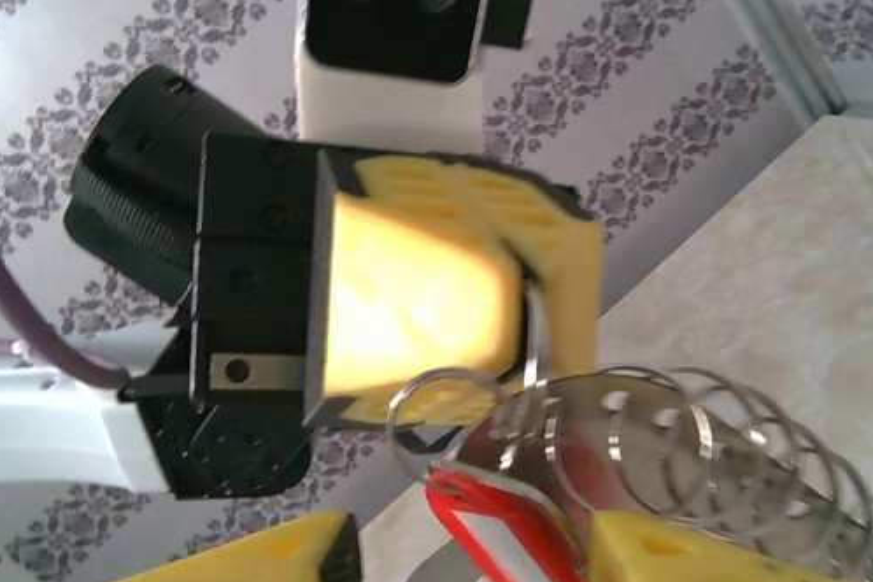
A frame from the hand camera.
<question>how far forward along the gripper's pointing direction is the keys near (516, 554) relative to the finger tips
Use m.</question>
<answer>0.010 meters</answer>
